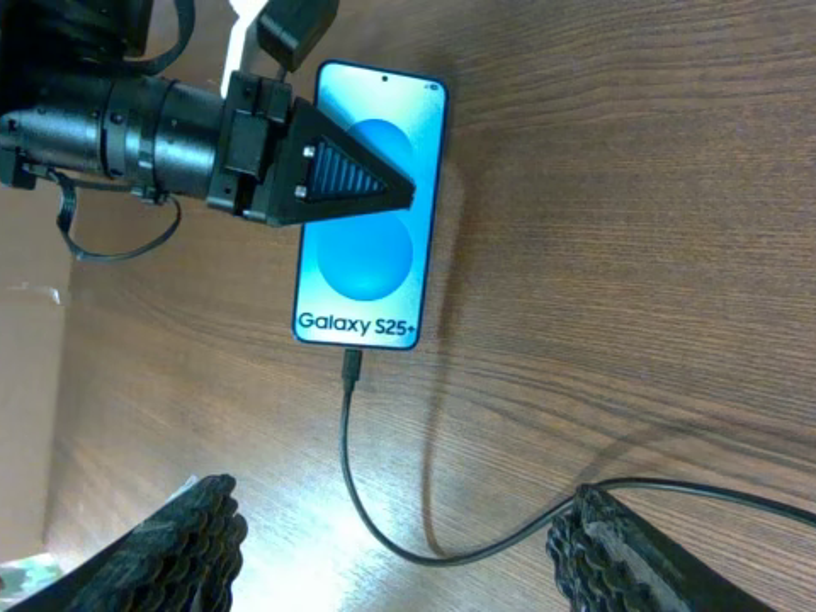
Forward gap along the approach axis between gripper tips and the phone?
About 9.0 inches
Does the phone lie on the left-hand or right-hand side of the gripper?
Left
